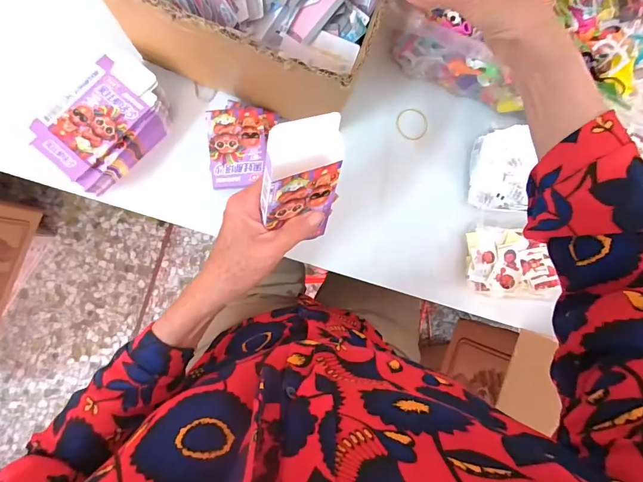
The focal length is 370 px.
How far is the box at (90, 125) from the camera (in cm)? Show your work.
Edges: (66, 175), (153, 91)
True size ≈ 13.8 cm
Size in pixels = √((153 − 66)² + (175 − 91)²) = 121 px
Depth = focal length × true size ÷ size in pixels = 370 × 13.8 ÷ 121 = 42.2 cm
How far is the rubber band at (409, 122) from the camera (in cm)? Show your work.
Edges: (395, 124), (428, 124)
True size ≈ 4.5 cm
Size in pixels = 428 − 395 = 33 px
Depth = focal length × true size ÷ size in pixels = 370 × 4.5 ÷ 33 = 50.5 cm
